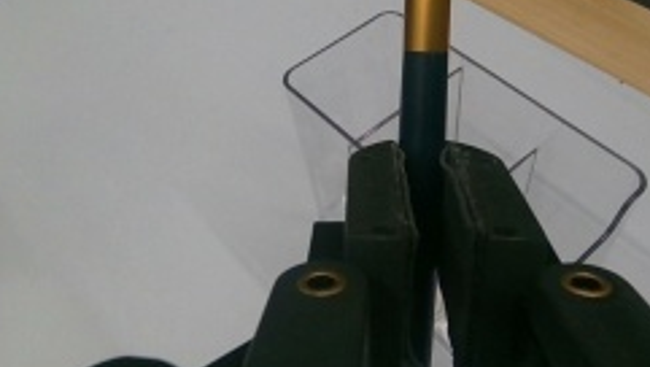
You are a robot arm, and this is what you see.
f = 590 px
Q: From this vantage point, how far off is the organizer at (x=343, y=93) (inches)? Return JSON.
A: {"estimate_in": 9.9}
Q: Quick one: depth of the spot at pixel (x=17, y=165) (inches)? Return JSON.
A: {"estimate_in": 14.4}
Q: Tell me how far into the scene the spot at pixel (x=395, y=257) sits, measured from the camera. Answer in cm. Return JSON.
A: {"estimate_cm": 7.9}
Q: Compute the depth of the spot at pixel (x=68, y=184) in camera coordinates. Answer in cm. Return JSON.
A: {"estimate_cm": 35.2}
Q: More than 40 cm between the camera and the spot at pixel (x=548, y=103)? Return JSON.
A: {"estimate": false}
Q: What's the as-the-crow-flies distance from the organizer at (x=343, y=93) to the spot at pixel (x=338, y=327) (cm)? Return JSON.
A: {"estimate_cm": 19.5}
